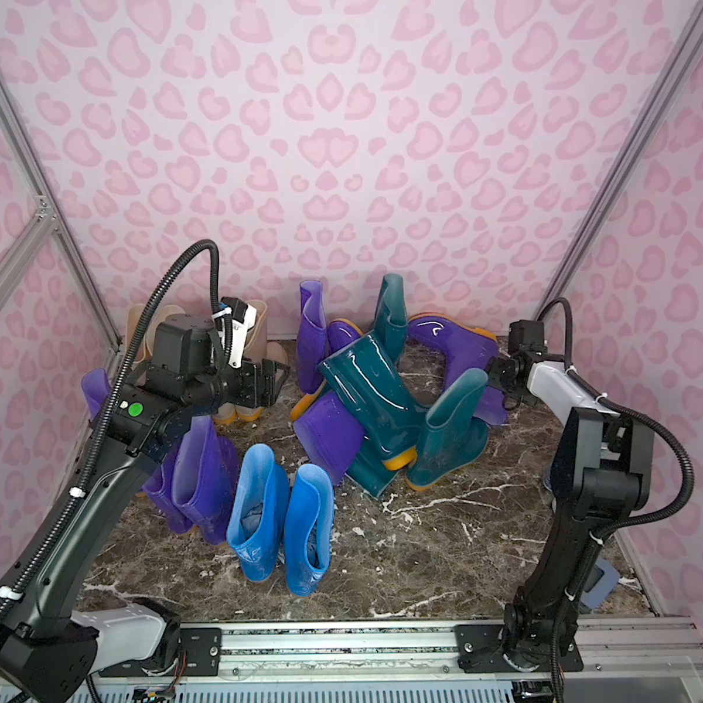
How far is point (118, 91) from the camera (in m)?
0.812
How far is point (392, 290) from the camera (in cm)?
98.6
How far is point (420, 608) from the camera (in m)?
0.798
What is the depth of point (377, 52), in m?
0.779
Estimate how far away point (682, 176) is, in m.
0.783
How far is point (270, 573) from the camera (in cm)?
81.9
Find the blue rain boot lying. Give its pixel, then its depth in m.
(311, 501), 0.666 m
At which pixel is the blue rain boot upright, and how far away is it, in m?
(254, 529), 0.616 m
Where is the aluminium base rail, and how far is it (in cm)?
(676, 648), 76.6 cm
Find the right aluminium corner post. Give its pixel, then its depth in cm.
(678, 61), 74.7 cm
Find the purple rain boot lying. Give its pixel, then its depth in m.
(317, 340), 0.907 m
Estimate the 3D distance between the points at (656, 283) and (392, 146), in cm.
57.9
